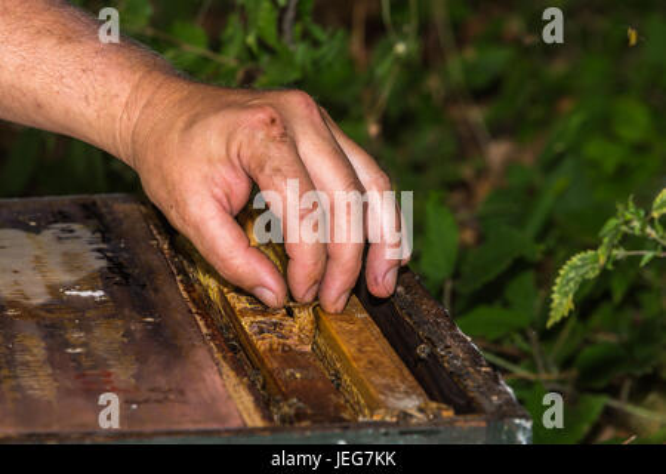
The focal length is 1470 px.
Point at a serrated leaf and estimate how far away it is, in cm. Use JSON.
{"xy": [572, 283], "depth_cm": 92.8}
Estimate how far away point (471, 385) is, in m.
0.769
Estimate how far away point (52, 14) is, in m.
0.894
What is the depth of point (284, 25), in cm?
121.9
